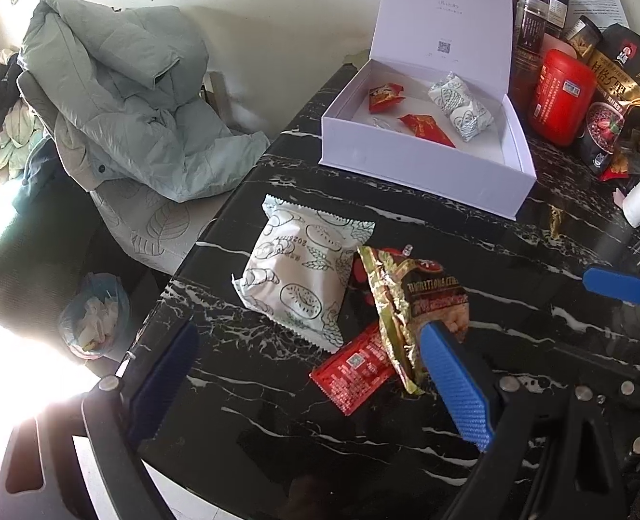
<question>Please determine how far apart the gold cereal sachet at (412, 308) and pixel (283, 232) are. Answer in a sentence.</question>
<answer>As the crow flies, the gold cereal sachet at (412, 308) to pixel (283, 232) is 10.1 centimeters.</answer>
<question>Of the two, pixel (109, 105) and the black marble table at (537, 265), which one is farther back? Answer in a sentence.</question>
<answer>Of pixel (109, 105) and the black marble table at (537, 265), the more remote from the camera is pixel (109, 105).</answer>
<question>Distance from camera: which is greater, the gold cereal sachet at (412, 308) or the grey-green coat at (127, 96)? Answer in a sentence.</question>
<answer>Out of the gold cereal sachet at (412, 308) and the grey-green coat at (127, 96), the one further from the camera is the grey-green coat.</answer>
<question>Which is nearer in depth, the white pastry packet at (301, 275) or pixel (430, 16)? Answer in a sentence.</question>
<answer>Comparing how far the white pastry packet at (301, 275) and pixel (430, 16) are from the camera, the nearer is the white pastry packet at (301, 275).</answer>
